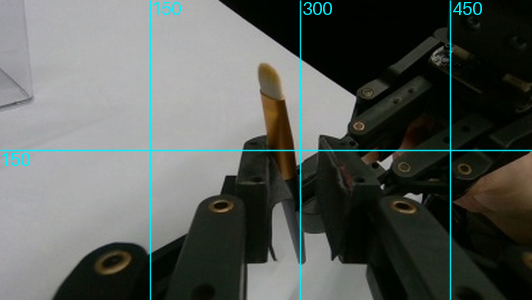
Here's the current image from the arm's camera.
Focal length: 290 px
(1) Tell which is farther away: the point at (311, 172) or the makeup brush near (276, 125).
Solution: the point at (311, 172)
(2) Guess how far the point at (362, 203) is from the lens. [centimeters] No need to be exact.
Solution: 7 cm
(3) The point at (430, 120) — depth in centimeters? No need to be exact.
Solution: 15 cm
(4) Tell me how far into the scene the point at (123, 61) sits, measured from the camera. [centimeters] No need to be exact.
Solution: 28 cm
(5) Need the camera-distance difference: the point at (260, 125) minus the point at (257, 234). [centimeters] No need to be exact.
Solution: 23 cm
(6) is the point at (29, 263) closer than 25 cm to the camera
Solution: yes
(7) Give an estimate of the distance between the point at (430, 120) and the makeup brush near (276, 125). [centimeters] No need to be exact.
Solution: 10 cm
